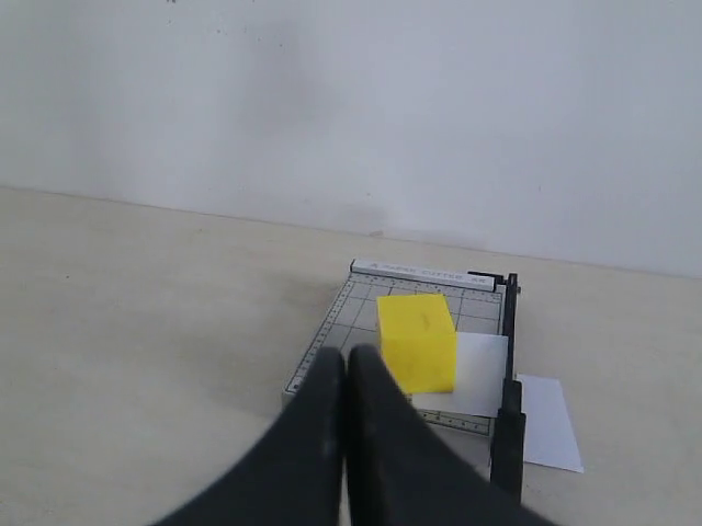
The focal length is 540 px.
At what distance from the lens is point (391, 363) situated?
0.443 m

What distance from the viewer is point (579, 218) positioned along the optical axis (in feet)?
2.244

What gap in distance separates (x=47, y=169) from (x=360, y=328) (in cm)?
69.4

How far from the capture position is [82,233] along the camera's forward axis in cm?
82.9

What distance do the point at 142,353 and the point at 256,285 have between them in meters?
0.163

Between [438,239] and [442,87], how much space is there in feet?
0.699

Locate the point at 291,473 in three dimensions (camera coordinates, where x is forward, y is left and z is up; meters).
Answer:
(0.070, 0.007, -0.030)

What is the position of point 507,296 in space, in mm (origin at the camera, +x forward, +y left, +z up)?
(580, -169, -61)

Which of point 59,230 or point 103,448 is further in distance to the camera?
point 59,230

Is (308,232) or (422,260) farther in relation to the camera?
(308,232)

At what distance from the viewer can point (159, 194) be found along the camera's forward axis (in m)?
0.887

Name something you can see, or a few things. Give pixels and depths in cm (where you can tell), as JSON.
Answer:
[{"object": "yellow cube", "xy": [417, 341], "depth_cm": 43.4}, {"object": "cutter blade", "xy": [507, 411]}, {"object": "white paper", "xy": [483, 374], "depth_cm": 48.0}, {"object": "grey gridded cutter board", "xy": [351, 318], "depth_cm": 56.1}]

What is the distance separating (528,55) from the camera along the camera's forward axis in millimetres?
611

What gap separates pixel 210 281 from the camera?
2.300ft

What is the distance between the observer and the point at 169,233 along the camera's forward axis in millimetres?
823

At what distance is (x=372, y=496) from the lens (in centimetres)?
7.0

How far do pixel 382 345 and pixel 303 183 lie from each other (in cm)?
40.0

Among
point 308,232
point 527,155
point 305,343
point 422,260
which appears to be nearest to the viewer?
point 305,343
